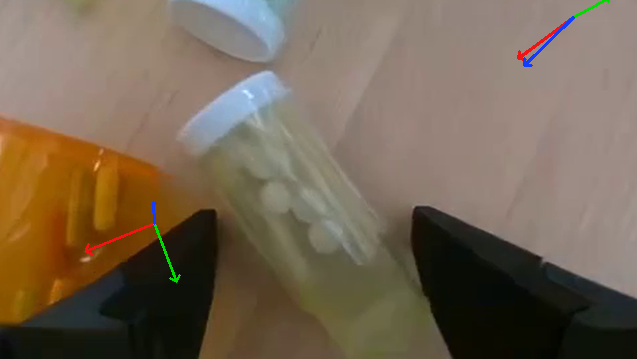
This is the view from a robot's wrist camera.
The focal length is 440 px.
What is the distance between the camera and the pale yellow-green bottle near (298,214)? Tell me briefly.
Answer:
Somewhere near 0.095 m.
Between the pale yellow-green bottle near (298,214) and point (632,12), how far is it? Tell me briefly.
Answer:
It's about 0.103 m.
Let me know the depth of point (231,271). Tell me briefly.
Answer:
About 0.105 m from the camera.
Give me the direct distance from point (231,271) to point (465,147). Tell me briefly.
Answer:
About 0.066 m.
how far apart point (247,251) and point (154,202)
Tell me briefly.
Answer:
Straight line: 0.025 m.
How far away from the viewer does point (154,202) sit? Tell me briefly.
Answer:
Point (154,202) sits about 0.099 m away.
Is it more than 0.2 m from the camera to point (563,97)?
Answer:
nope
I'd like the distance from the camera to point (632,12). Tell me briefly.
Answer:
Maybe 0.119 m.
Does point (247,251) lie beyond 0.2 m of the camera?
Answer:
nope
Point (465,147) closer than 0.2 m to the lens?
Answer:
yep
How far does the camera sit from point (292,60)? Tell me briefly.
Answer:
That's 0.108 m.
